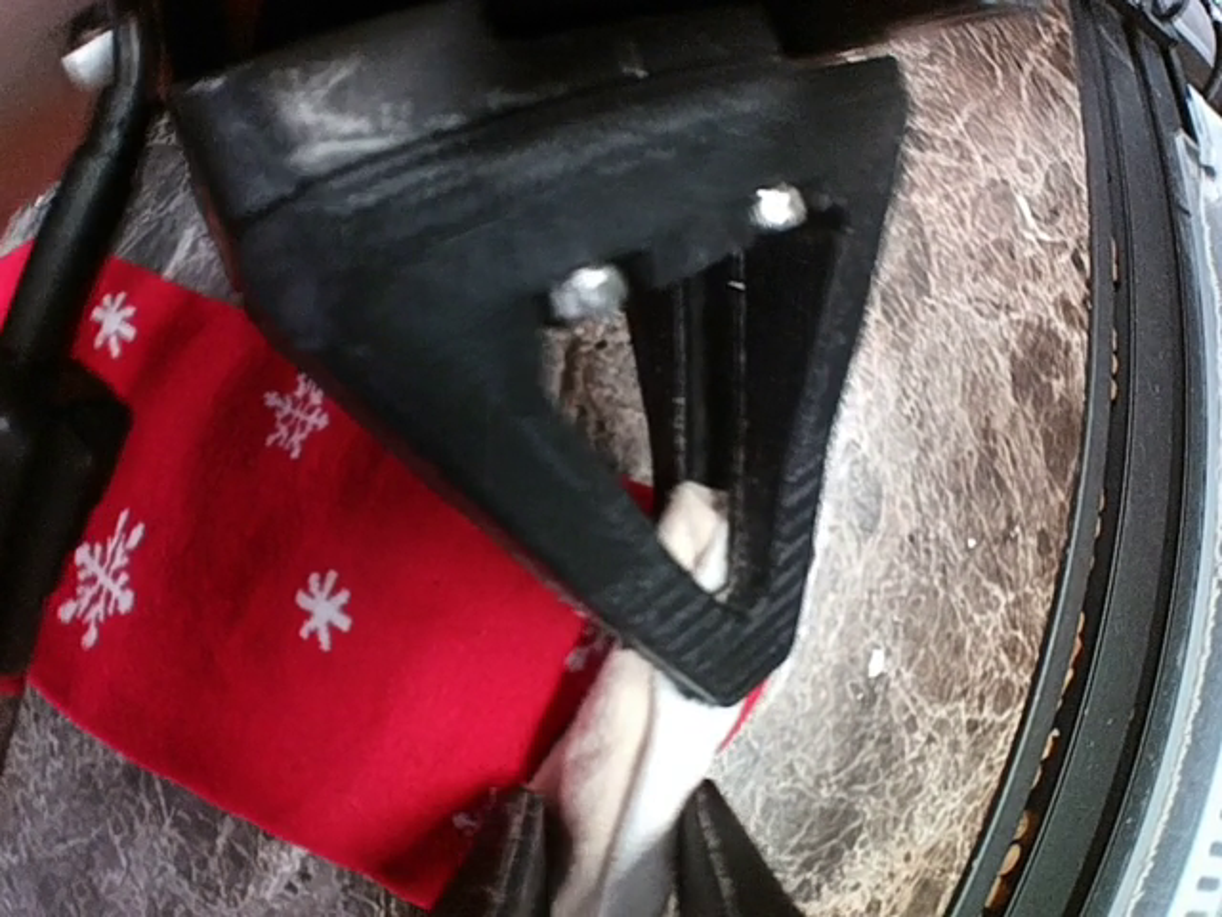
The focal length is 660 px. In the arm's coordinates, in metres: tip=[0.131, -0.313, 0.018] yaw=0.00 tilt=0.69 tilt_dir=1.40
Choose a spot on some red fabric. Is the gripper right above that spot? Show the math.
Red fabric: at (367, 746)
Spot straight below the gripper: (609, 803)
Offset right in the image ≈ -0.037 m
Offset up in the image ≈ 0.008 m
Image right, in the arm's axes = (cos(yaw), sin(yaw)) = (cos(0.00), sin(0.00)) = (1.000, 0.000)
Image up, in the arm's axes = (-sin(yaw), cos(yaw)) = (0.000, 1.000)
Move = offset right * image right + offset up * image up = -0.037 * (1.000, 0.000) + 0.008 * (0.000, 1.000) = (-0.037, 0.008) m
Goal = tip + move = (0.131, -0.313) + (-0.037, 0.008) = (0.094, -0.305) m
Distance to move = sqrt((-0.037)^2 + 0.008^2) = 0.038 m
Lined up (within 0.02 m)? 0.038 >= 0.02, so no
